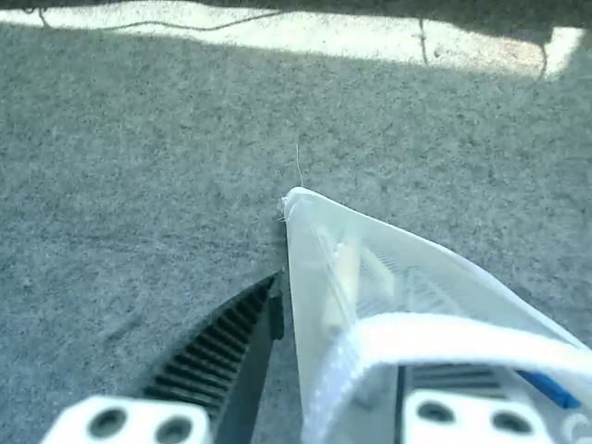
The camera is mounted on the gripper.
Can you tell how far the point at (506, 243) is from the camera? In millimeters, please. 290 millimeters
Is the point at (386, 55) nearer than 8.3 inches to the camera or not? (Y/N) N
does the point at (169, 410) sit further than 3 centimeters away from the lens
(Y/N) Y
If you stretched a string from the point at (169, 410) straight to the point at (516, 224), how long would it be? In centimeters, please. 28.4 centimeters
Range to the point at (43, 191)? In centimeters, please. 30.6 centimeters
